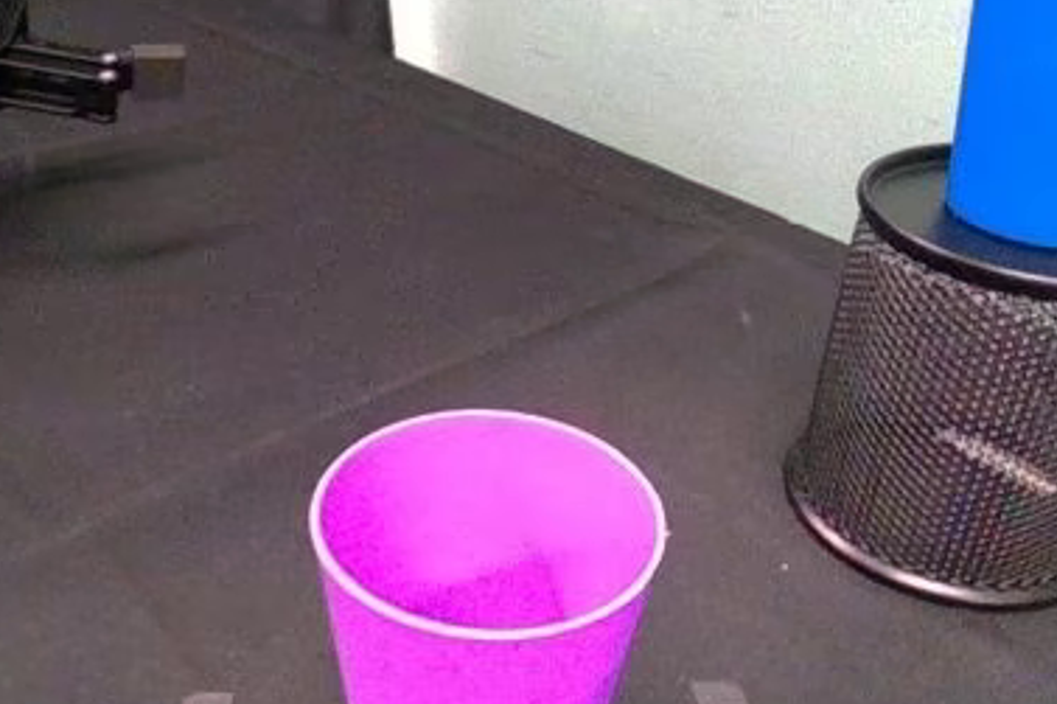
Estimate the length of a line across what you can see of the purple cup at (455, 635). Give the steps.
Physical size ≈ 5.4 cm
Edge pixels: (325, 590), (611, 689)
Size in pixels = √((611 − 325)² + (689 − 590)²) = 303 px
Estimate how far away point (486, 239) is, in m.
0.48
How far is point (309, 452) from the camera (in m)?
0.35
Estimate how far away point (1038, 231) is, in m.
0.26
